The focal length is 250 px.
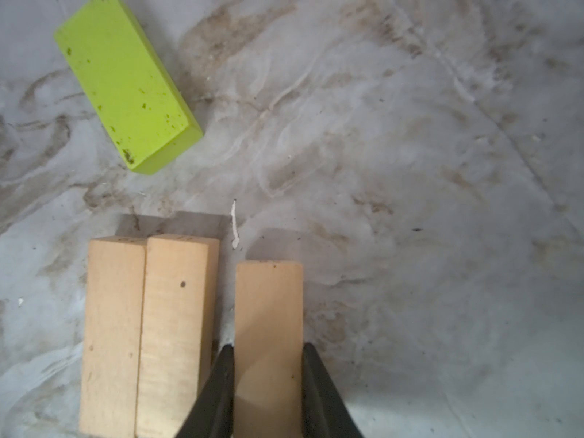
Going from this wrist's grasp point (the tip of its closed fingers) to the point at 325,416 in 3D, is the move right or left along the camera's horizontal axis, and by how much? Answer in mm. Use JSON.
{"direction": "right", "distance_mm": 19}

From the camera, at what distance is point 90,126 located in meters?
0.10

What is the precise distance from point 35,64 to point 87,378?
133 mm

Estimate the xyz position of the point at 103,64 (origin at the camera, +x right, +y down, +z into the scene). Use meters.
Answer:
(-0.073, -0.056, 0.087)

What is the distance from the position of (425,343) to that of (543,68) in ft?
0.35

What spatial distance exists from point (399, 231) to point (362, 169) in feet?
0.09

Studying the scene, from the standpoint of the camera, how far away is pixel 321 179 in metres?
0.10

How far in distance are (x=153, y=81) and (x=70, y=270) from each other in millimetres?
89

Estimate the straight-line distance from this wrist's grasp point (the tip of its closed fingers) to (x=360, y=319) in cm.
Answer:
4.1

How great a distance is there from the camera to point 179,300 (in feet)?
0.30

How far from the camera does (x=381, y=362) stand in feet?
0.35

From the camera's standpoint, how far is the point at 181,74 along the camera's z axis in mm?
101

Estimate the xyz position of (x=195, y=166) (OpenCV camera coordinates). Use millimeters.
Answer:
(-42, -21, 103)

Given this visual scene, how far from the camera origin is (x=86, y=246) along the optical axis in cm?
10.4

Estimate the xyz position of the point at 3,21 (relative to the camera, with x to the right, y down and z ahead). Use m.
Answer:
(-0.134, -0.086, 0.101)

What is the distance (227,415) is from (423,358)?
0.08 metres

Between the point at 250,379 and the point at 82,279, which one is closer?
the point at 250,379

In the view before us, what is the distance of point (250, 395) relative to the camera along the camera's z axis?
0.274ft

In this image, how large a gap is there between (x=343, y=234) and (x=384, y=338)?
43mm

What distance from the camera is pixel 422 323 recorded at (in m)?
0.10

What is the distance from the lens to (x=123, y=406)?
0.303ft

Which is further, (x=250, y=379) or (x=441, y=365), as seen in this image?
(x=441, y=365)

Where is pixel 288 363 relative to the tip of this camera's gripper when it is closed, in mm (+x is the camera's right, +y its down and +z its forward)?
(9, -3, -9)

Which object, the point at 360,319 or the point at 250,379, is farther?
the point at 360,319

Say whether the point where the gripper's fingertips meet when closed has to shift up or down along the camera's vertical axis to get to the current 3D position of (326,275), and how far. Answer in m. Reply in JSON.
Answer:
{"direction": "up", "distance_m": 0.028}
